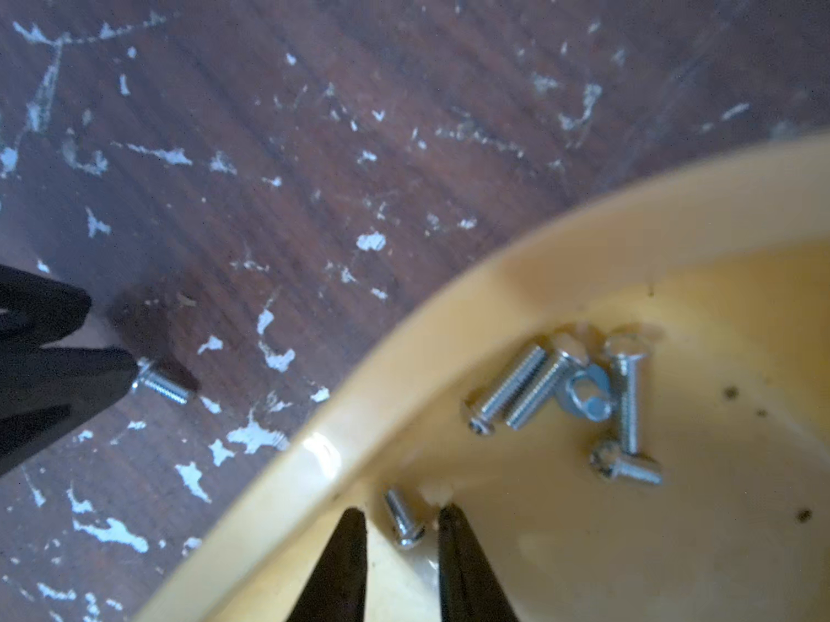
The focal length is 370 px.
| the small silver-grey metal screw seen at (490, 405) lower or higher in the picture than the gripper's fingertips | higher |
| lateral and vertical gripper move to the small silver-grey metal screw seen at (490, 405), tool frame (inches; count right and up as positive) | [0.9, 1.3] |
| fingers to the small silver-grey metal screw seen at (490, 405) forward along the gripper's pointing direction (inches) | 0.3 |
